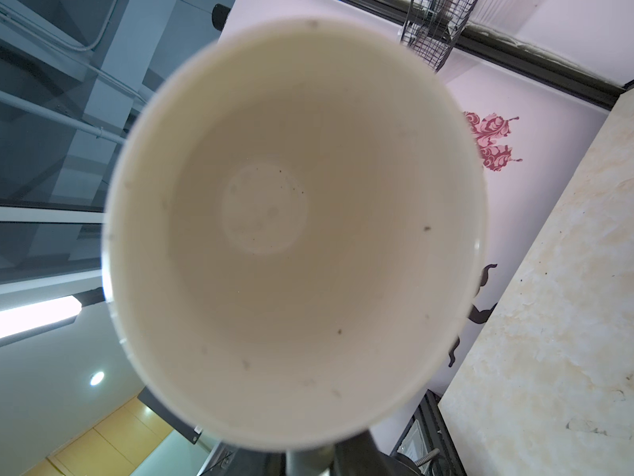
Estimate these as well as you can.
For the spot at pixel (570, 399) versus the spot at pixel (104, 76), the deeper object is the spot at pixel (104, 76).
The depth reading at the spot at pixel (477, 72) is 0.62 m.
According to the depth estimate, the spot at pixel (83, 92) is 1.73 m from the camera.
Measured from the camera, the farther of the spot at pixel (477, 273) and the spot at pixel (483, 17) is the spot at pixel (483, 17).
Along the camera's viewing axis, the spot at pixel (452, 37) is 0.56 m out.
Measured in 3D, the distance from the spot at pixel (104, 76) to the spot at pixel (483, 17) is 2.21 m.
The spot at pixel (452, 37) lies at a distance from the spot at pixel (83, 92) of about 2.28 m.
